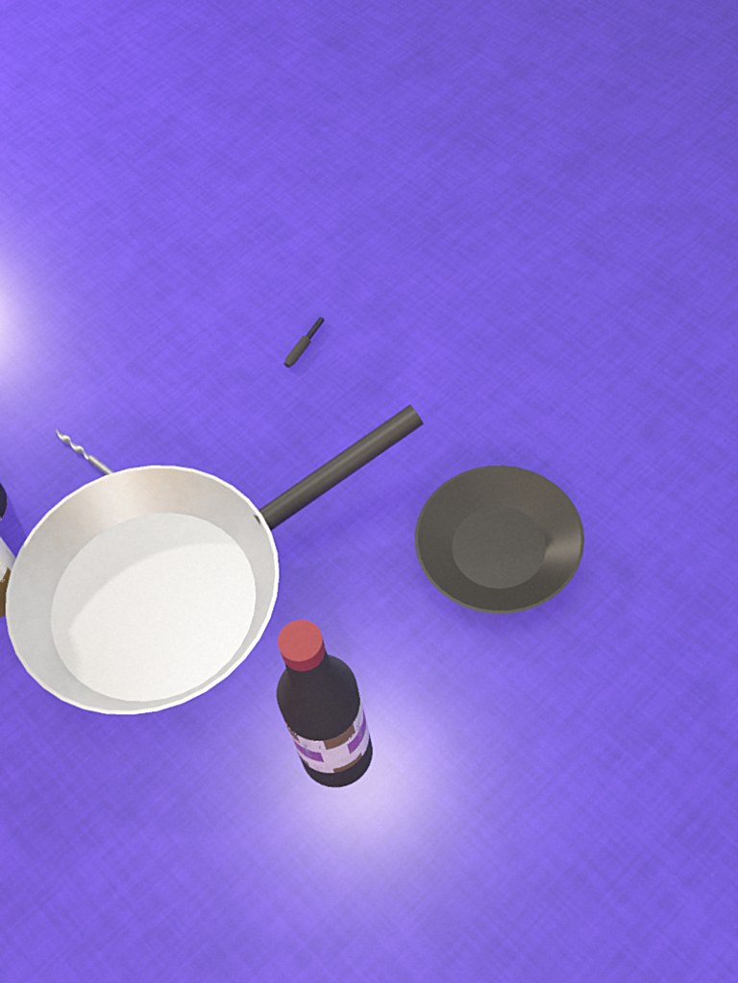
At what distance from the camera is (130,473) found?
111.1 centimetres

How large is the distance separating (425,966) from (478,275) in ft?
2.225

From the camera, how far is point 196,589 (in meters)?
1.088

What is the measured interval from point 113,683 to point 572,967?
442 millimetres

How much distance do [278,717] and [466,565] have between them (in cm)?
21.3

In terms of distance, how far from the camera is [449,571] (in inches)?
42.12

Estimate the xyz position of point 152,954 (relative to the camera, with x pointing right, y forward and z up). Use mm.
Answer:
(-167, 934, -358)

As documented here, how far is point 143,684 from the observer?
1.045 meters

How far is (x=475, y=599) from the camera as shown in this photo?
104.7 centimetres

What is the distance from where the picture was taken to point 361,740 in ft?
3.078

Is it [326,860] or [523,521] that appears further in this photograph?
[523,521]

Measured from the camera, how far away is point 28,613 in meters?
1.065

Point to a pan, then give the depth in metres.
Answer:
[158,580], 1.096 metres

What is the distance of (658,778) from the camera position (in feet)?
3.185

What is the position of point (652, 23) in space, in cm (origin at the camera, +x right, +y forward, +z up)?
(33.5, 142.5, 55.2)

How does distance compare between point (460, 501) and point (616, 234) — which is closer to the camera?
point (460, 501)

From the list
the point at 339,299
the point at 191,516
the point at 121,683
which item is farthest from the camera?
the point at 339,299

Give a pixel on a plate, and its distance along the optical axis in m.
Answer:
(499, 539), 1.088 m

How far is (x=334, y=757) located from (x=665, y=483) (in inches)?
16.07
